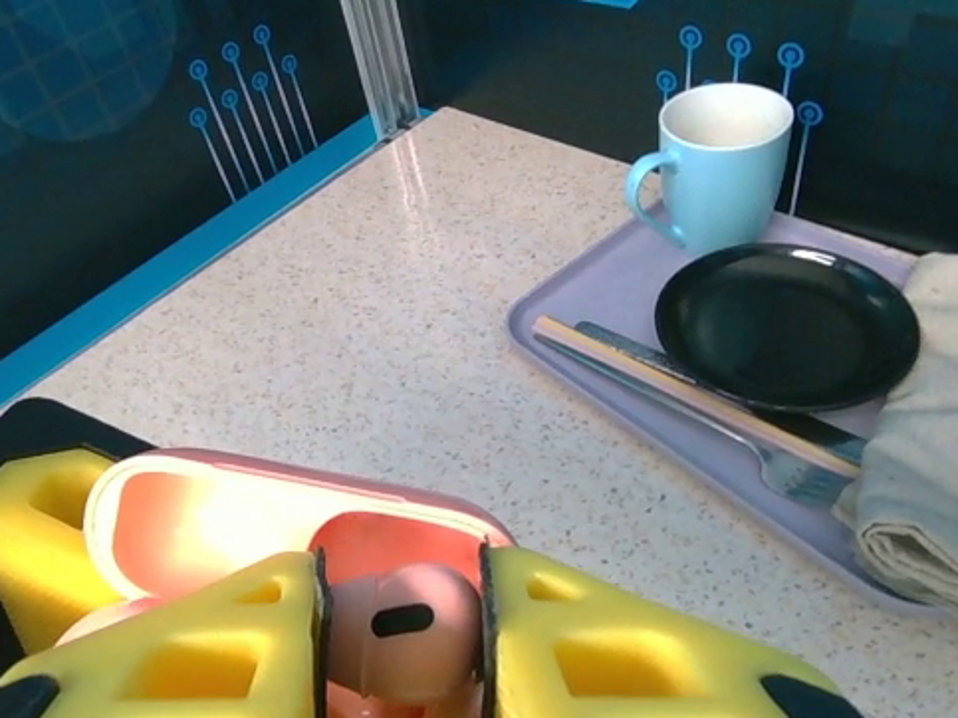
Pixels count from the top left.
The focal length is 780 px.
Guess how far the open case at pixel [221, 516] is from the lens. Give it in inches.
4.0 in

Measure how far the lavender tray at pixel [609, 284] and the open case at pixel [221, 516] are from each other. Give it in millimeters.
499 mm

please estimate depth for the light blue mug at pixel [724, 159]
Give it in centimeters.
49.3 cm

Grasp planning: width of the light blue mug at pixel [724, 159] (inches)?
3.5 in

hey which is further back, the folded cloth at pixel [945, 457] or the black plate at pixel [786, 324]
The black plate

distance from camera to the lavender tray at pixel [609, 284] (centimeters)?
56.6 cm

